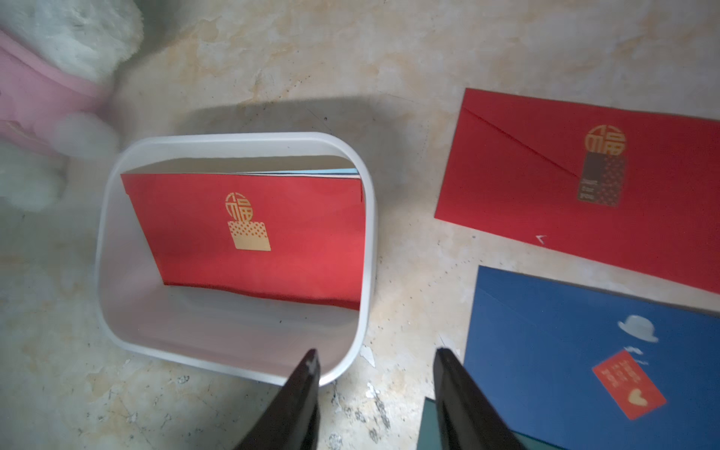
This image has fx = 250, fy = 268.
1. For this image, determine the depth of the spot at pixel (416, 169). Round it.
23 centimeters
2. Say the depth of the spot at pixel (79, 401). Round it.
30 centimeters
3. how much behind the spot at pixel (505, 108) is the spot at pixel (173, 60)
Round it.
9 centimeters
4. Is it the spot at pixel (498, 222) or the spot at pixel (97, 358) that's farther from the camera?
The spot at pixel (97, 358)
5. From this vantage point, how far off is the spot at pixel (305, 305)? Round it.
24 centimeters
